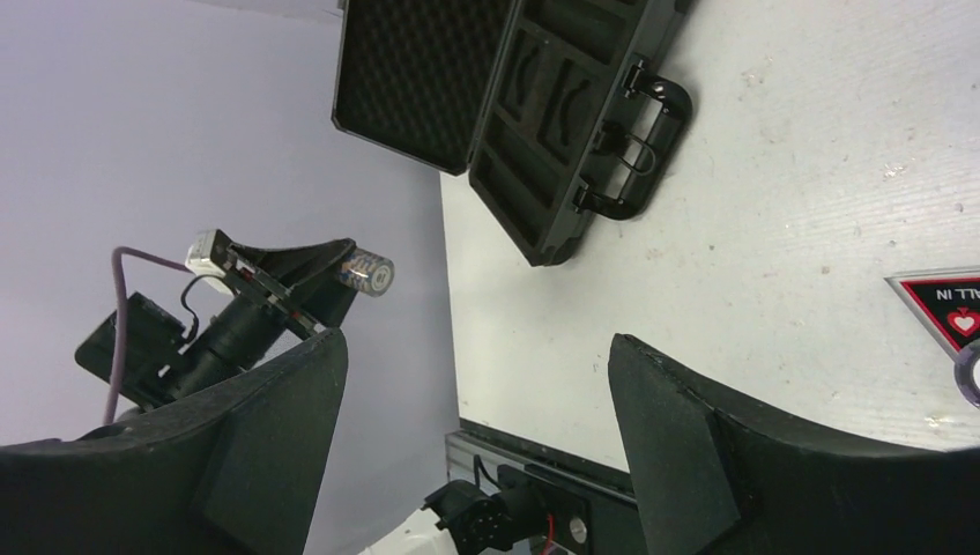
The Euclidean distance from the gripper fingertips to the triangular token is 30.6 centimetres.
